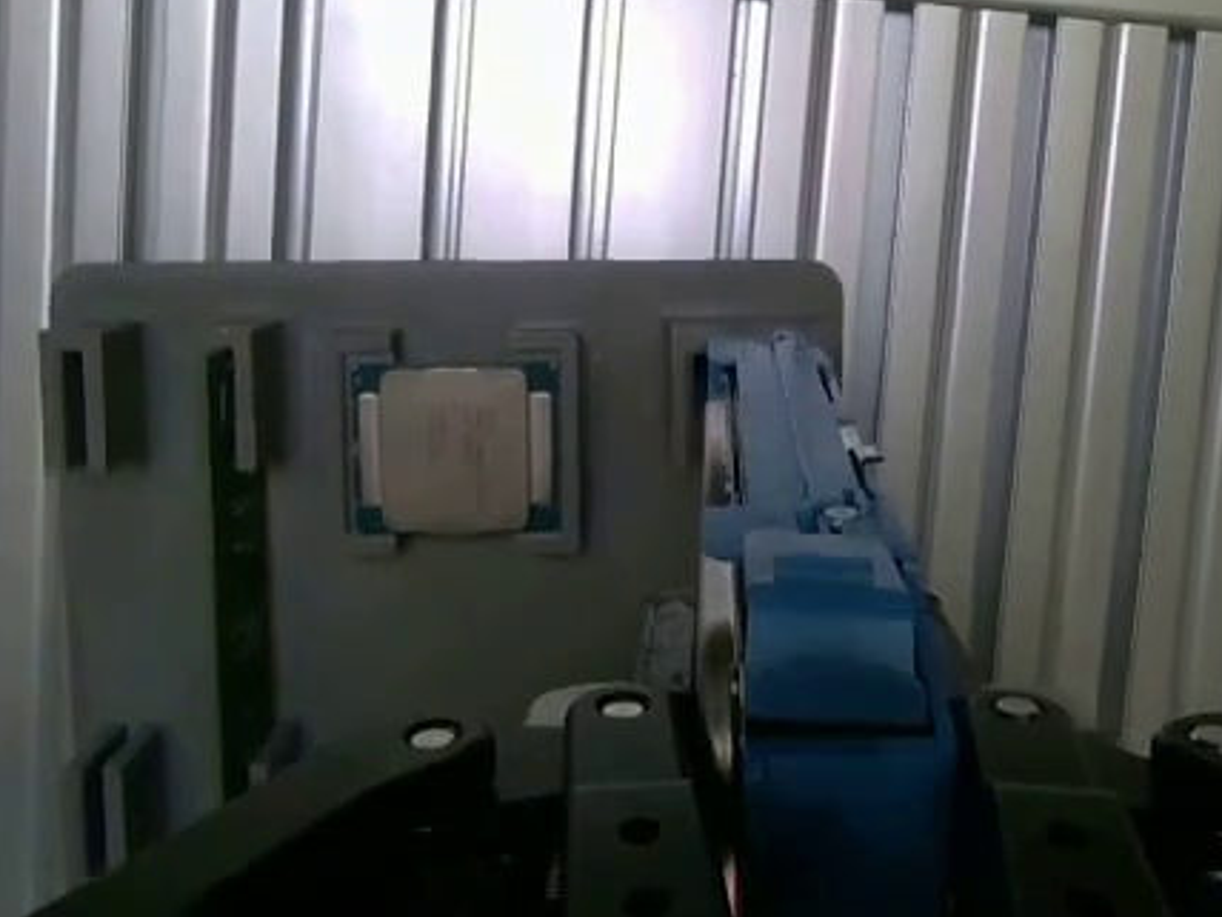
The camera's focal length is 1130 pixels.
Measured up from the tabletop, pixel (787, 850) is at 20 centimetres.
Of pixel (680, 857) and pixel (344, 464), pixel (680, 857) is higher.
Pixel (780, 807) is 20 centimetres above the tabletop.
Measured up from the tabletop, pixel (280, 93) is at 0 centimetres.
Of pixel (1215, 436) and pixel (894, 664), pixel (894, 664) is higher.
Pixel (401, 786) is 21 centimetres above the tabletop.
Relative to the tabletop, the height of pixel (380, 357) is 2 centimetres.
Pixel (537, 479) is 2 centimetres above the tabletop.
